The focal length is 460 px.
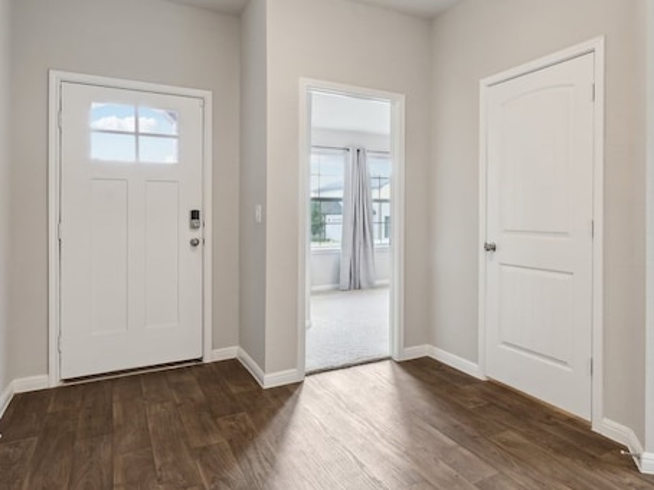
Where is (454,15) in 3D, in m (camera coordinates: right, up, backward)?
(0.94, 1.70, -3.19)

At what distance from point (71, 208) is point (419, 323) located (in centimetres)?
259

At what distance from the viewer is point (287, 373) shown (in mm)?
3152

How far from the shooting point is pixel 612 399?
86.3 inches

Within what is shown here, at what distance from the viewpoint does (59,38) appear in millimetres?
3127

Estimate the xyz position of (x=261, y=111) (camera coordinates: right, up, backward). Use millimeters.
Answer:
(-426, 897, -3079)

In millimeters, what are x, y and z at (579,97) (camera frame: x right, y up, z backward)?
(1364, 795, -2273)

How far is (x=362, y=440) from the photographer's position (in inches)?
92.6

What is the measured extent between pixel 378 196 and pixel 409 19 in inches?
162

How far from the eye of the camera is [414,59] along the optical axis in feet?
11.2

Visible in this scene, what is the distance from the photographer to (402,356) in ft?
11.5

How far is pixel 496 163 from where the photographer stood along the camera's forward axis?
2867 millimetres

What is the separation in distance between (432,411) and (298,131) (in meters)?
1.93

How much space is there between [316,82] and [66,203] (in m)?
1.83

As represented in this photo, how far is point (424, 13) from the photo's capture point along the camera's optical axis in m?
3.34

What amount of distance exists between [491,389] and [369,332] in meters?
1.62

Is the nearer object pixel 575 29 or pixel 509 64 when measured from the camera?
pixel 575 29

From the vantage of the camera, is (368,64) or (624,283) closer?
(624,283)

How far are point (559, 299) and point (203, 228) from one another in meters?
2.52

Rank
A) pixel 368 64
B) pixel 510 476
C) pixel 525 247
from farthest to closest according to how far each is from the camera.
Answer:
1. pixel 368 64
2. pixel 525 247
3. pixel 510 476

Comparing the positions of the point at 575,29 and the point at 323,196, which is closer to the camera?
the point at 575,29

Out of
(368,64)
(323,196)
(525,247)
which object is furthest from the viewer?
(323,196)

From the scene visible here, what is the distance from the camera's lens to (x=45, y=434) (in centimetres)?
259
